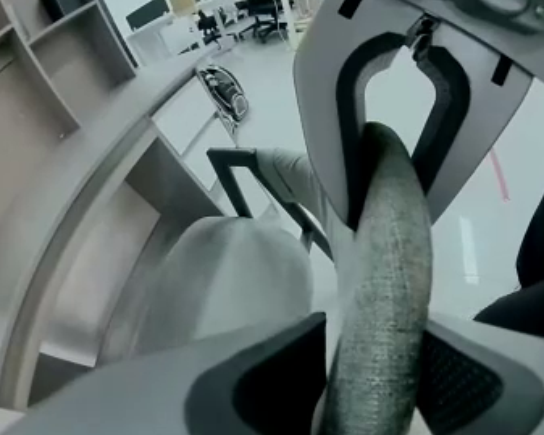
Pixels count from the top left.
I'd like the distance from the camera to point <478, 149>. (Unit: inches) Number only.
3.2
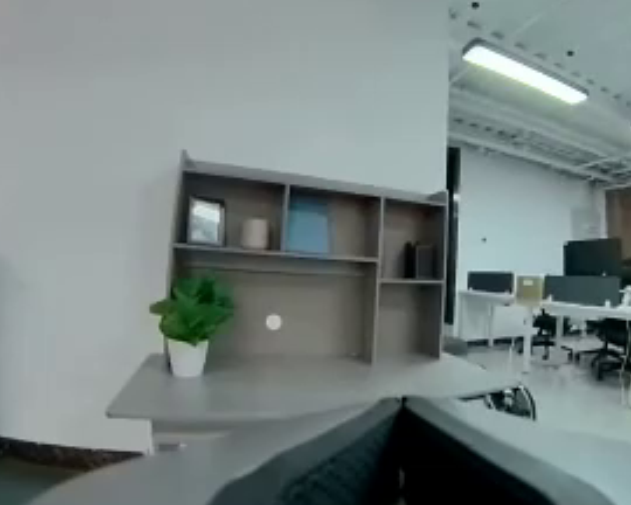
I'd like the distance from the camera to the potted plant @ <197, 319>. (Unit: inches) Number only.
35.0
